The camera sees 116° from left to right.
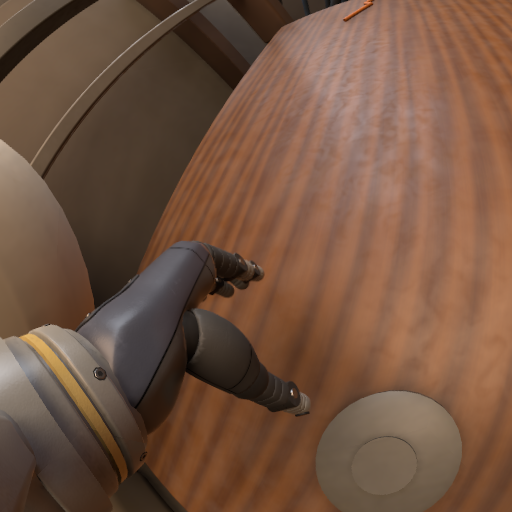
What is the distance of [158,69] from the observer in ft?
3.51

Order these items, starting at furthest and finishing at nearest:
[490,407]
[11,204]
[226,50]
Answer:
1. [226,50]
2. [11,204]
3. [490,407]

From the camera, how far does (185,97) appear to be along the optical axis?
1.23 metres

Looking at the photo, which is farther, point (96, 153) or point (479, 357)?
point (96, 153)

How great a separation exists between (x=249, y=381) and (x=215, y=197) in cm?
46.6

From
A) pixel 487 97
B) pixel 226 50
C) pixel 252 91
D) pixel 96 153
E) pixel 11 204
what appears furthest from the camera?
pixel 226 50

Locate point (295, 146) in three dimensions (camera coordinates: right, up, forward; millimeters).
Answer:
(74, 204, 437)

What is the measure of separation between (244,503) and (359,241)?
37.0 cm

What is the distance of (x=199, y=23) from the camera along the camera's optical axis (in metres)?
1.02

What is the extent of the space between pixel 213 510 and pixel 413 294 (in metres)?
0.39

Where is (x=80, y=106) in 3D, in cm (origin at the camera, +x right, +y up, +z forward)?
(-45.0, 38.3, 45.7)

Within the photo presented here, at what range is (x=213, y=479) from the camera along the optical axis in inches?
9.97

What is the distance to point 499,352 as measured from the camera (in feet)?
0.47

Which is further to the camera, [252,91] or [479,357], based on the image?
[252,91]

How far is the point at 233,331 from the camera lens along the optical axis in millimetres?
104

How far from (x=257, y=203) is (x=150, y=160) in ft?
3.20

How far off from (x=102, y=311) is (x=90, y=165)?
1172 mm

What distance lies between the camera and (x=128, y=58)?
51.7 centimetres

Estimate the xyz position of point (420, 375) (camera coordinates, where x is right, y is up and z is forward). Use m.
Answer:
(0.156, -0.113, 0.186)

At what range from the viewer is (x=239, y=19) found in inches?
56.03

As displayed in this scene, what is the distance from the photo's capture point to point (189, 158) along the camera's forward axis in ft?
4.32

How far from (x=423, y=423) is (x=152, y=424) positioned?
0.706 ft

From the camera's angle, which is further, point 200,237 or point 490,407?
point 200,237
